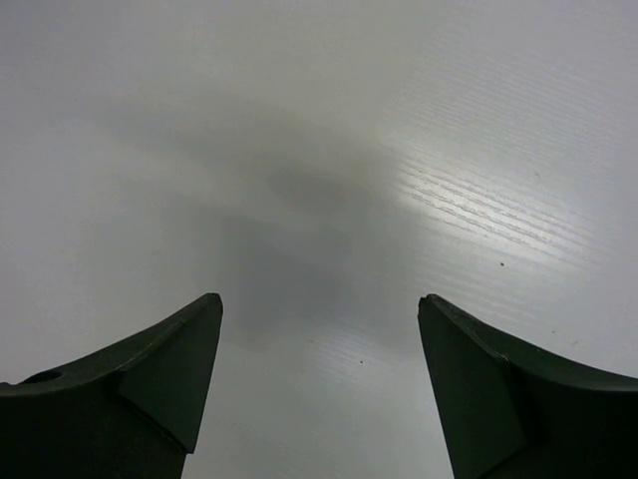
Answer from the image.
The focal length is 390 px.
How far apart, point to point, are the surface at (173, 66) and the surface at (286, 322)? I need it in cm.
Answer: 17.2
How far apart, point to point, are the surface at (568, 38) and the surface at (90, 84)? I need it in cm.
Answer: 28.1
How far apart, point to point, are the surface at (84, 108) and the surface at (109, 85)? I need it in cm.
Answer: 2.3
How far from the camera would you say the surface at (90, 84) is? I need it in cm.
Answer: 24.4
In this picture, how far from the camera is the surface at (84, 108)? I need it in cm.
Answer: 24.7
